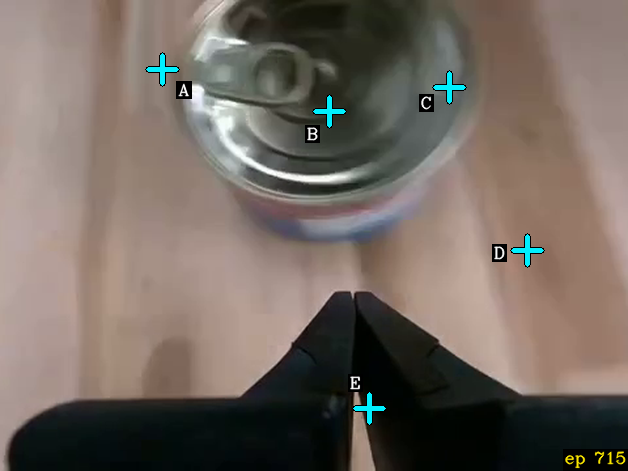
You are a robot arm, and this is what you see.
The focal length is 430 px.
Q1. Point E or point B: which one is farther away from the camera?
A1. point B

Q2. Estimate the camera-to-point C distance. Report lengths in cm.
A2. 11.9 cm

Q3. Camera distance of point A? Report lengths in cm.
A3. 17.8 cm

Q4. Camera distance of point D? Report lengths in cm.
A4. 14.3 cm

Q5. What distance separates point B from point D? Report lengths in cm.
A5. 8.2 cm

